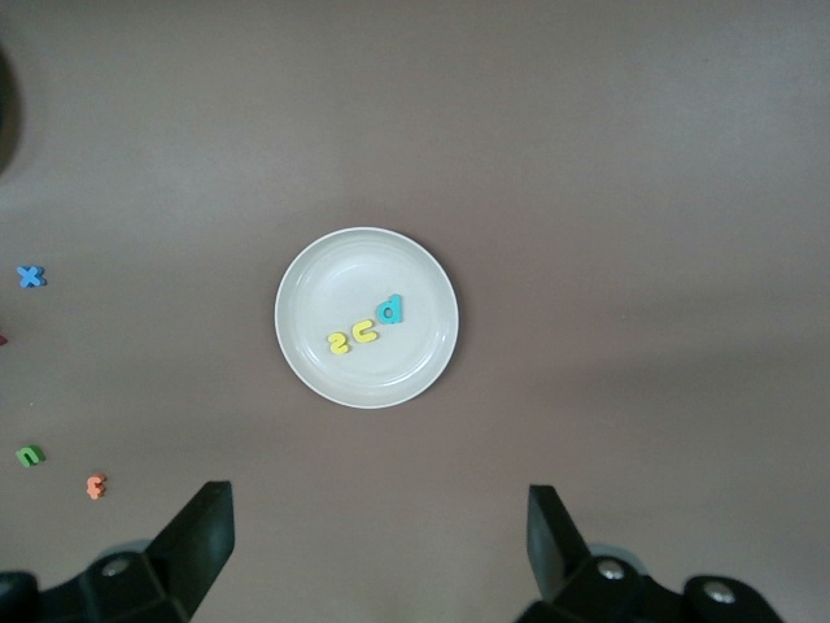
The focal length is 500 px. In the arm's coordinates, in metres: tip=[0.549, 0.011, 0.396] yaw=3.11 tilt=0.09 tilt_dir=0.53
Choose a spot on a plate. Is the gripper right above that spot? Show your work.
Plate: pixel (367, 305)
Where the gripper would land: (433, 308)
Gap right in the picture ≈ -0.073 m
Gap up in the picture ≈ 0.003 m
Picture right, in the arm's axes = (cos(yaw), sin(yaw)) = (cos(3.11), sin(3.11)) = (-1.000, 0.032)
Picture up, in the arm's axes = (-sin(yaw), cos(yaw)) = (-0.032, -1.000)
Move = gap right × picture right + gap up × picture up = -0.073 × (-1.000, 0.032) + 0.003 × (-0.032, -1.000) = (0.073, -0.005) m
New position = tip + move = (0.549, 0.011) + (0.073, -0.005) = (0.622, 0.006) m
Length of the move = √(0.073² + (-0.005)²) = 0.073 m
Lined up (within 0.02 m)? 0.073 ≥ 0.02, so no
